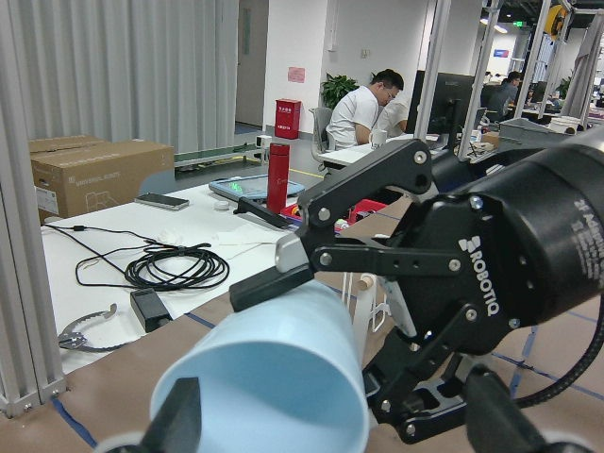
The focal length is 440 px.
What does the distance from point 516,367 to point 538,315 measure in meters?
0.543

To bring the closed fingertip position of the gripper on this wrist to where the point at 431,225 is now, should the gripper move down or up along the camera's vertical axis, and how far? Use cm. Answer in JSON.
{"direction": "up", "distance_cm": 5.9}

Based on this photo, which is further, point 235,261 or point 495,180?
point 235,261

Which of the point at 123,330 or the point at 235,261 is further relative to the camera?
the point at 235,261

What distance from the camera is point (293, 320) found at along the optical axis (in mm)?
165

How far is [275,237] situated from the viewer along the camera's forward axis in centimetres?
123.2

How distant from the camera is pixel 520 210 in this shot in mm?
186

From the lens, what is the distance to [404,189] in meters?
0.197

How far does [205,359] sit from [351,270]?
2.84 inches

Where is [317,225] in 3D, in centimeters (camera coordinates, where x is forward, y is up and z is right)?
(19.0, 0.1, 0.6)

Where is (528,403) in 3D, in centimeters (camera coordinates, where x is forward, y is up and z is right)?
(24.1, -9.7, 12.4)

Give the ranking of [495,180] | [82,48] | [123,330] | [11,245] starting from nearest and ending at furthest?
1. [495,180]
2. [11,245]
3. [123,330]
4. [82,48]

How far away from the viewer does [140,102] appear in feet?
12.879

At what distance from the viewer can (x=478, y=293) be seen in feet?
0.679

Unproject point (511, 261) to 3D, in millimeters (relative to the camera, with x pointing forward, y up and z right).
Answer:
(197, -15, 93)

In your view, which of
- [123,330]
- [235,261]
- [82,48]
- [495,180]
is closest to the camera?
[495,180]

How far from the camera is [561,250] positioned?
184 mm

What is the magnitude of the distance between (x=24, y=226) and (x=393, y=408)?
1.336 ft

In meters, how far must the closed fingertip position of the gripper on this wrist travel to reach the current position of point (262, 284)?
0.054

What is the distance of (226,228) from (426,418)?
3.585ft

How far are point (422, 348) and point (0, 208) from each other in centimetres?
41.2

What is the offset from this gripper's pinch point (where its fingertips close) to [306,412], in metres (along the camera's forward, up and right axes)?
(0.031, -0.023, -0.012)

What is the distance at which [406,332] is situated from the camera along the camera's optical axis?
0.682 ft

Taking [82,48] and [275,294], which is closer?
[275,294]

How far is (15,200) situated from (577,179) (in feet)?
1.525

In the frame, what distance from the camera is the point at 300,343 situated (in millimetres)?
147

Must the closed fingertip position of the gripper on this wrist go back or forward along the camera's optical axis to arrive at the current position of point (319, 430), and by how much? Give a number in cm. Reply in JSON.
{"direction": "forward", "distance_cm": 2.5}
